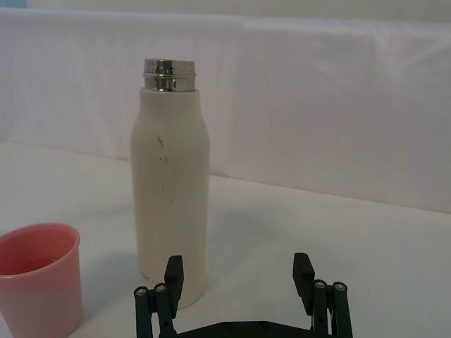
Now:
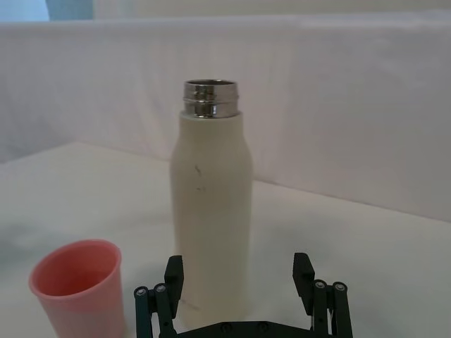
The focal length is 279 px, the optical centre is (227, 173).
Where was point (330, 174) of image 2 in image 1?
[276, 164]
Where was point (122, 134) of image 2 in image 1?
[65, 131]
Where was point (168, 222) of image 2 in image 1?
[122, 214]
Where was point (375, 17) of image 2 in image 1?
[309, 22]
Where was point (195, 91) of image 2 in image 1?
[155, 66]
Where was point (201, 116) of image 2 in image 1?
[162, 90]
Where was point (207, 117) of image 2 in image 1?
[167, 90]
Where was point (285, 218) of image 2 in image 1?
[237, 205]
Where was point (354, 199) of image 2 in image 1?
[298, 186]
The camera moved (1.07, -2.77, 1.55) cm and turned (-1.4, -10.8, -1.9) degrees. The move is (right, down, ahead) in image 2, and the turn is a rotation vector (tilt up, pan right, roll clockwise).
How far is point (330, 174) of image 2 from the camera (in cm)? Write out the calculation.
Match in image 1: (276, 164)
Lens distortion: small
Corrected for the turn = (276, 164) rotated by (1.4, 10.8, 1.9) degrees = (333, 159)
Disparity in y = 159 − 174 = -15 px
Pixels from centre = 159 − 173 = -14 px
Depth = (focal length × move down − pixels from centre × move ahead) / disparity = (279 × (-2.77) − (-14) × 1.55) / (-15) = (-772.83 − (-21.7)) / (-15) = -751.13 / (-15) = 50.1 cm
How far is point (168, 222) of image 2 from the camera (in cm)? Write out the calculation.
Match in image 1: (122, 214)
Lens distortion: small
Corrected for the turn = (122, 214) rotated by (1.4, 10.8, 1.9) degrees = (178, 203)
Disparity in y = 203 − 222 = -19 px
Pixels from centre = 203 − 173 = 30 px
Depth = (focal length × move down − pixels from centre × move ahead) / disparity = (279 × (-2.77) − 30 × 1.55) / (-19) = (-772.83 − 46.5) / (-19) = -819.33 / (-19) = 43.1 cm
